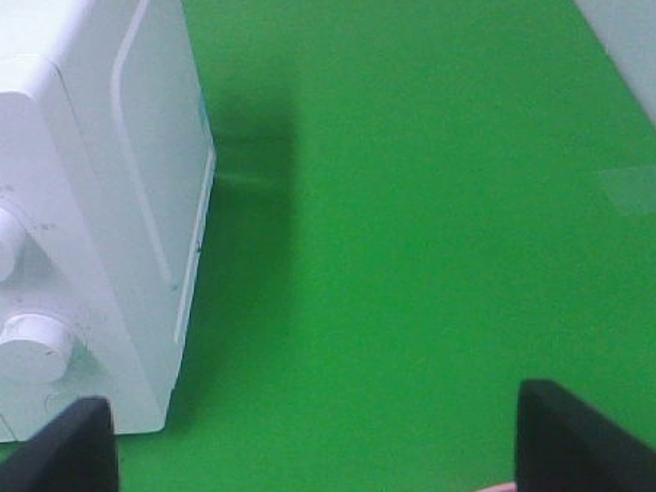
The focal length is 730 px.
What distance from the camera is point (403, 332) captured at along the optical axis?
0.449 m

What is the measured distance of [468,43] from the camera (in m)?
0.703

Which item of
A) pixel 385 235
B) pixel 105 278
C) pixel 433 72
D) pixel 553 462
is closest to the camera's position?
pixel 553 462

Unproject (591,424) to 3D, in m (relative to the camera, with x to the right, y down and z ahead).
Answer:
(0.037, 0.025, 0.105)

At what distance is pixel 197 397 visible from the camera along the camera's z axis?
1.385ft

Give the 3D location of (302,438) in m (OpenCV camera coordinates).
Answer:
(-0.014, 0.105, 0.399)

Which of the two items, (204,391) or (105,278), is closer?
(105,278)

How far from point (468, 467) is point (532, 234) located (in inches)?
7.39

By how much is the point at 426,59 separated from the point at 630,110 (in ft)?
0.610

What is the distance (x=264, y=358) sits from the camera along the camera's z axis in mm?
440

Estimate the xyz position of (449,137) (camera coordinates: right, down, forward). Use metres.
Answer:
(0.098, -0.087, 0.594)

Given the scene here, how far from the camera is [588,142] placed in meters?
0.577

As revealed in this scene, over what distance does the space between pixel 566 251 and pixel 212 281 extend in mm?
237

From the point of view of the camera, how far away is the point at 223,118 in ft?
2.065

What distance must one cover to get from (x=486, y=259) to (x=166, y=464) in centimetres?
24.3

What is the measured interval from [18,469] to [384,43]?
2.198 feet

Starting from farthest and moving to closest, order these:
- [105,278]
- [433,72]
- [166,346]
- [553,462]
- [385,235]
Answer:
1. [433,72]
2. [385,235]
3. [166,346]
4. [105,278]
5. [553,462]

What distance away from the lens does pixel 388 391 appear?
0.418m

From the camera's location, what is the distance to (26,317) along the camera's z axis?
1.089ft

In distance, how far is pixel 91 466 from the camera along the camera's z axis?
0.371ft

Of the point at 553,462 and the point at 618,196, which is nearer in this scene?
the point at 553,462

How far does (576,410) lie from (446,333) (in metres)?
0.341

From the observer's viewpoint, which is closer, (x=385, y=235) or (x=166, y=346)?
(x=166, y=346)
